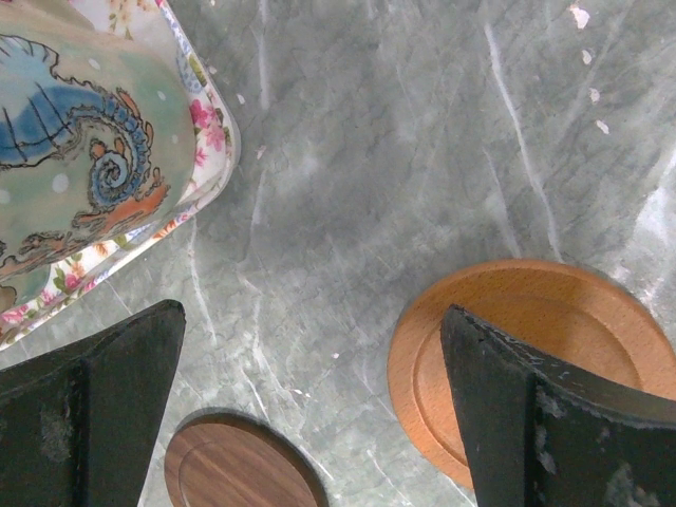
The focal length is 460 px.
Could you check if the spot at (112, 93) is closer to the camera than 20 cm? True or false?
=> True
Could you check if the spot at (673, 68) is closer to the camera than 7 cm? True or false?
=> False
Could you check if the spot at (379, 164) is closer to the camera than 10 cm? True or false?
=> False
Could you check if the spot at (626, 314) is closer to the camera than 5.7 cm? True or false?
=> False
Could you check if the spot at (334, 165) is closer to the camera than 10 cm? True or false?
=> False
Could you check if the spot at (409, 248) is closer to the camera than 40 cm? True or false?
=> True
